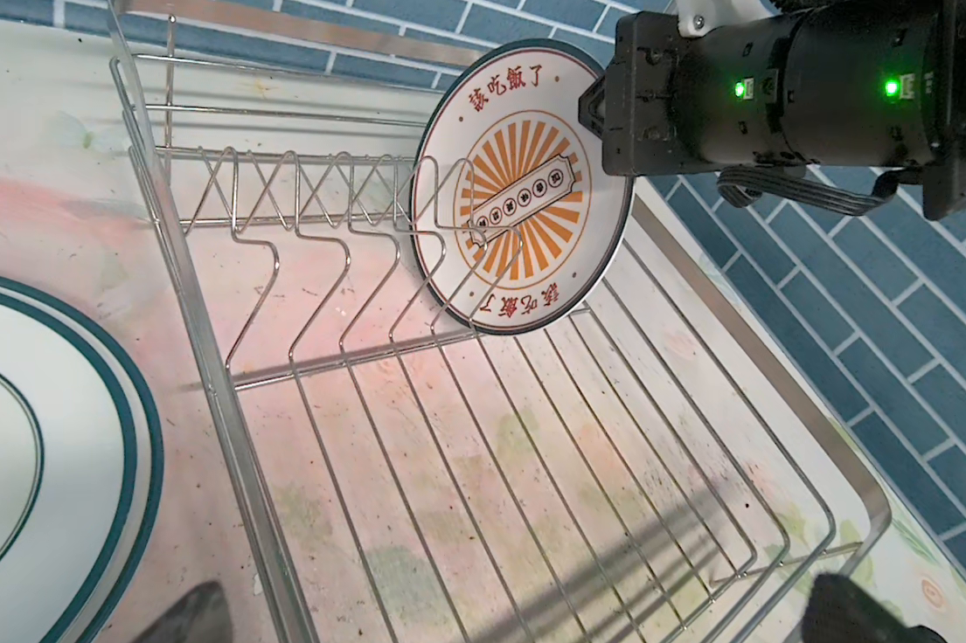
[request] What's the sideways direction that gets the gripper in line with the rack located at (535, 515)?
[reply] Right.
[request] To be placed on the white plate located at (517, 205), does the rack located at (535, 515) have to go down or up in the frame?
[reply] Up.
